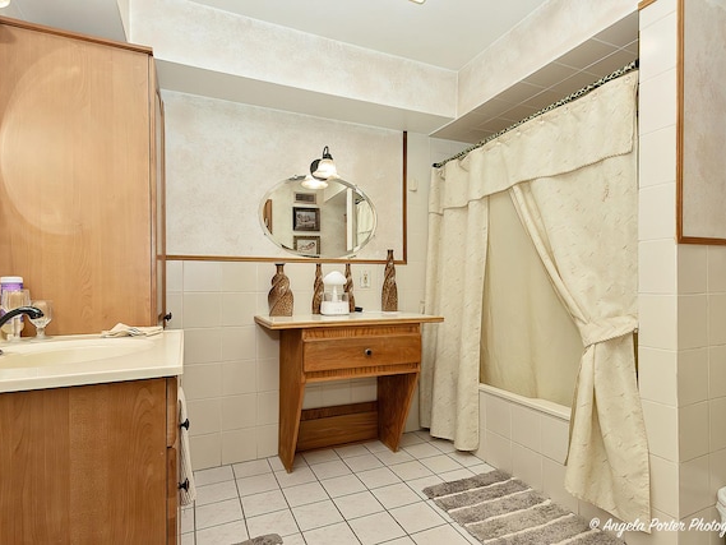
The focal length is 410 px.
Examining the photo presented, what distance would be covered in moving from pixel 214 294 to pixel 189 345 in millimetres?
319

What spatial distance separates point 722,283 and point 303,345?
1.82 m

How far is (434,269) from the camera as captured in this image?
289 centimetres

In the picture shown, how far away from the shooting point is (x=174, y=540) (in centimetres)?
97

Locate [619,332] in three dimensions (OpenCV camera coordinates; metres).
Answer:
(1.04, 0.24, 1.65)

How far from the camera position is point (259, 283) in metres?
2.50

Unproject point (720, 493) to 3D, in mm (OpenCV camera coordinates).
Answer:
(1356, 838, 1535)

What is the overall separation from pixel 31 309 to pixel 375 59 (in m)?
2.11

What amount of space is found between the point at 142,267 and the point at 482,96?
2.04 meters

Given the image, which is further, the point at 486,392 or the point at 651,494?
the point at 486,392

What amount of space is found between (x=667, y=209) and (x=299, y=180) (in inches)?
75.5

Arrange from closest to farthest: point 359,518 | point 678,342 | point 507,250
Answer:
1. point 678,342
2. point 359,518
3. point 507,250

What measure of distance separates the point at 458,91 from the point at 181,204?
1.85 meters

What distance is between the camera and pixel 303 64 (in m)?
2.25

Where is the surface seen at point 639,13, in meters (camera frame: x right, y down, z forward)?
(1.07, -1.01, 1.57)

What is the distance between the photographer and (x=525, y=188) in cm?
217

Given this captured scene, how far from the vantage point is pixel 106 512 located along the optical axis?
0.86 meters

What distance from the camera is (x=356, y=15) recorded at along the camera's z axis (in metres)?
2.09

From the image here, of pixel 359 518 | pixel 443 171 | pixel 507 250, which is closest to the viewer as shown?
pixel 359 518

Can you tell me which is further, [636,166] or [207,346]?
[207,346]

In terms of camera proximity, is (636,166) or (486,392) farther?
(486,392)

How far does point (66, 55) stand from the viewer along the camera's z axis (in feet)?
5.09

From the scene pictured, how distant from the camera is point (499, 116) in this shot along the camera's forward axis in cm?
262
